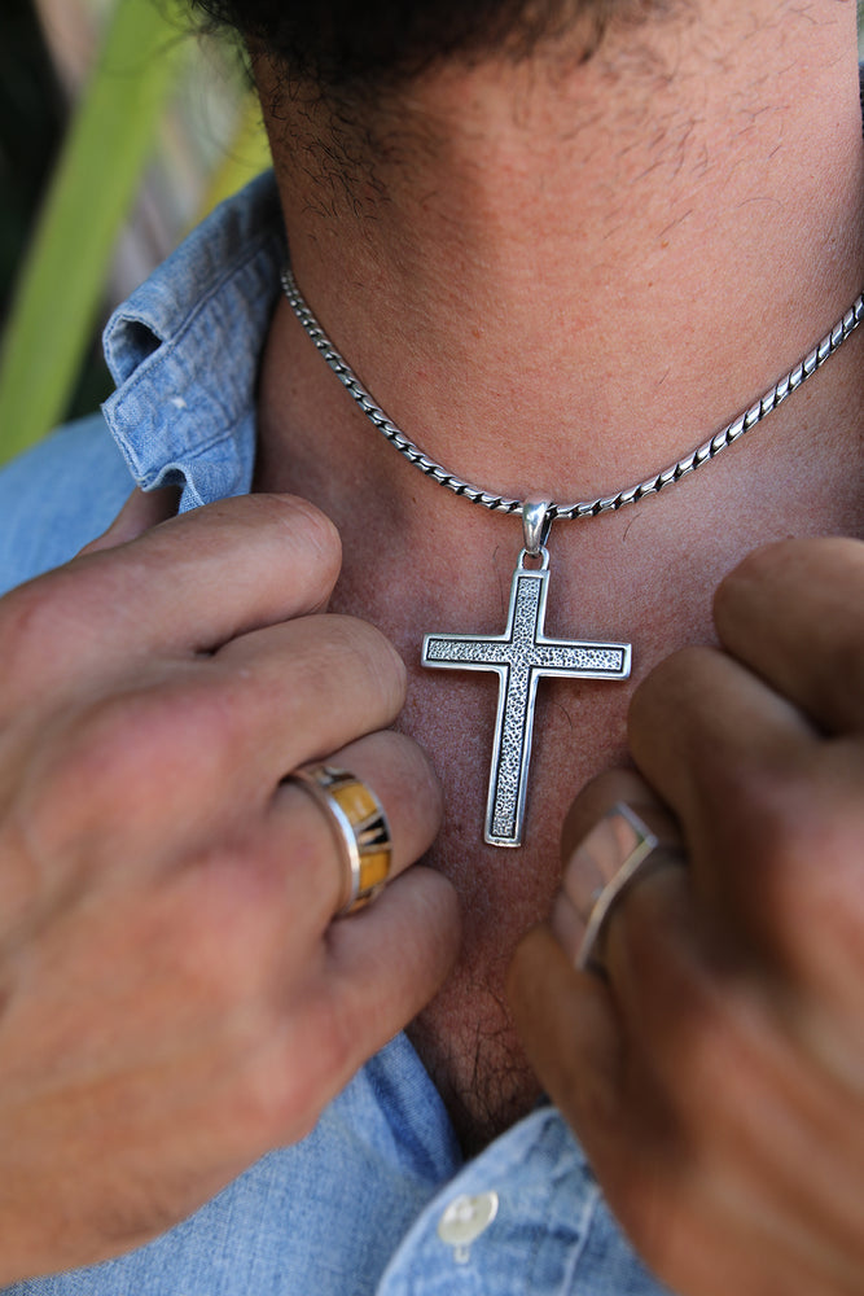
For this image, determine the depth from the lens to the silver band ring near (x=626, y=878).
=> Close to 16.3 cm.
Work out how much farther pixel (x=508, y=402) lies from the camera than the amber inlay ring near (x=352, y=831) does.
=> 5.8 cm, approximately.
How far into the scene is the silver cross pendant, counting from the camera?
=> The silver cross pendant sits about 22.7 cm away.
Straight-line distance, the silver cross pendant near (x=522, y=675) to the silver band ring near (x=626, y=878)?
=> 6.9 cm
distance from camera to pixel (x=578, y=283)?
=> It's 21.9 cm away.
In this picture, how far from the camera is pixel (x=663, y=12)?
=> I'd estimate 19.2 cm.
